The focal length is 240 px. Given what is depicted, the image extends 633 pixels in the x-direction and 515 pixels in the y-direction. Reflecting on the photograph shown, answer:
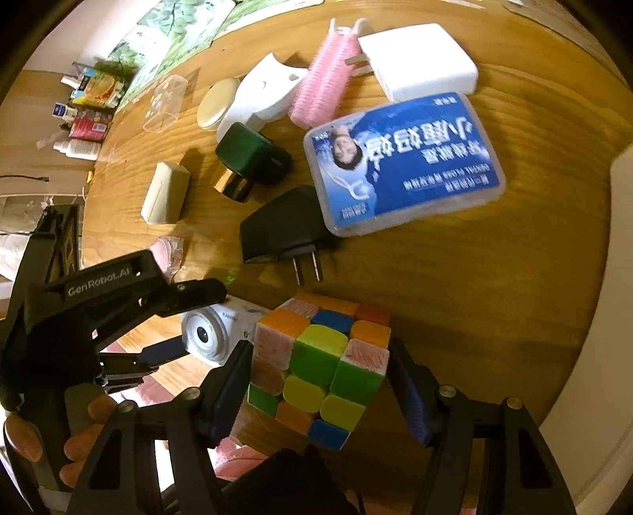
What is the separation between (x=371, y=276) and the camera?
0.14m

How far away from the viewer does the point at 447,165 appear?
0.283 feet

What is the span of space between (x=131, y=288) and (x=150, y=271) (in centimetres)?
1.3

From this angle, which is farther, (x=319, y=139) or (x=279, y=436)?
(x=279, y=436)

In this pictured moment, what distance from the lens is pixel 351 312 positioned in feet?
0.40

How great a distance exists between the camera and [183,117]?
0.19m

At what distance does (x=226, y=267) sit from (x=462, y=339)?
16.9 centimetres

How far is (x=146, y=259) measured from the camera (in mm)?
95

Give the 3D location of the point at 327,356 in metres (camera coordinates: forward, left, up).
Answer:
(0.085, -0.003, -0.028)

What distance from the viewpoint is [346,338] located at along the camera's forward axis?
0.10 metres

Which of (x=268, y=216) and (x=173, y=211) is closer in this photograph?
(x=268, y=216)

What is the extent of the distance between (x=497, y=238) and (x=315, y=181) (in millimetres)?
103

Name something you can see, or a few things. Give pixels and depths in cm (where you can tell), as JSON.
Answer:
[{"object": "clear plastic cup", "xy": [166, 103]}, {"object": "black plug", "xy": [285, 230], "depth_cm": 12.8}, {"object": "clear lidded floss box", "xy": [403, 163]}, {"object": "colourful puzzle cube", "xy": [316, 365], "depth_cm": 8.8}]

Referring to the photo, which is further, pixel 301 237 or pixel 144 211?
pixel 144 211

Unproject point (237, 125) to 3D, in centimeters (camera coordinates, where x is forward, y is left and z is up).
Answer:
(11.9, 5.0, 9.2)

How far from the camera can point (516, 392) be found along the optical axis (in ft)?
0.35

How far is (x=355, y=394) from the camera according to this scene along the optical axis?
84mm

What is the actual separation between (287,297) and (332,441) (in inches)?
3.72
